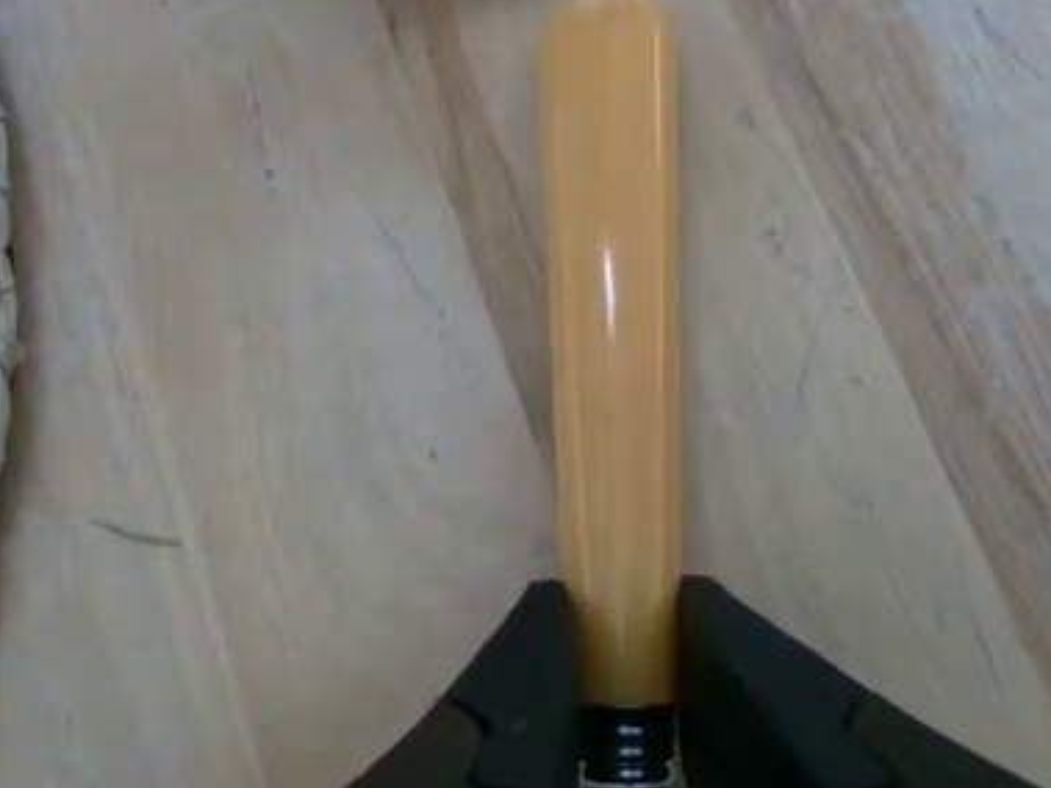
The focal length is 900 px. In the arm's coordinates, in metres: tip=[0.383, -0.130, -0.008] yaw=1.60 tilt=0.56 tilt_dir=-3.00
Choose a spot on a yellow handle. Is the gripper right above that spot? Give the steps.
Yellow handle: at (611, 364)
Going straight down, the gripper lands at: (617, 614)
Gap right in the picture ≈ 0.000 m
Gap up in the picture ≈ 0.027 m
Picture right, in the arm's axes = (cos(yaw), sin(yaw)) = (cos(1.60), sin(1.60)) = (-0.029, 1.000)
Picture up, in the arm's axes = (-sin(yaw), cos(yaw)) = (-1.000, -0.029)
Move = gap right · picture right + gap up · picture up = 0.000 · (-0.029, 1.000) + 0.027 · (-1.000, -0.029) = (-0.027, -0.001) m
New position = tip + move = (0.383, -0.130) + (-0.027, -0.001) = (0.356, -0.131) m
Length of the move = √((-0.027)² + (-0.001)²) = 0.027 m
Lined up (within 0.02 m)? 0.027 ≥ 0.02, so no
